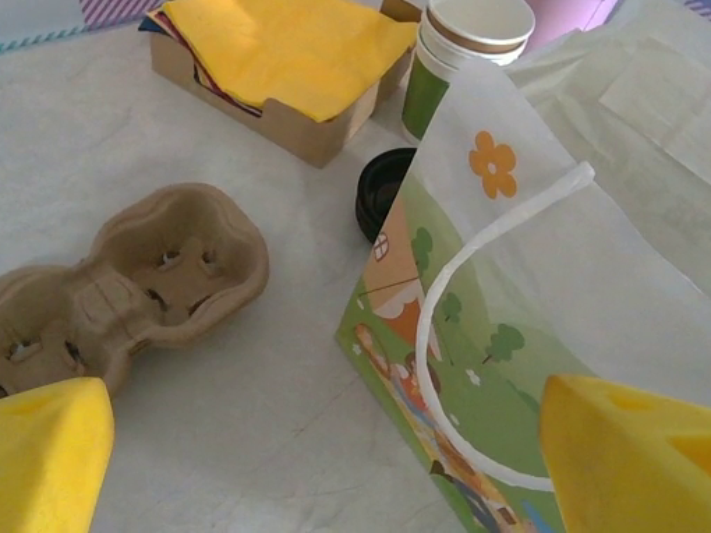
The black round lid is the target; the vertical direction the brown pulp cup carrier needs to travel in the image is up.
The side of the image the bag located at (552, 282) must move toward to reach the black round lid is the left.
Pushing the bag located at (552, 282) to the black round lid moves it, in depth from the camera, farther
Carrying the bag located at (552, 282) to the brown pulp cup carrier means a horizontal move to the left in the frame.
Compared with the brown pulp cup carrier, the bag located at (552, 282) is, in distance from the camera, closer.
Considering only the image's vertical axis, the way the black round lid lies from the bag located at (552, 282) is up.
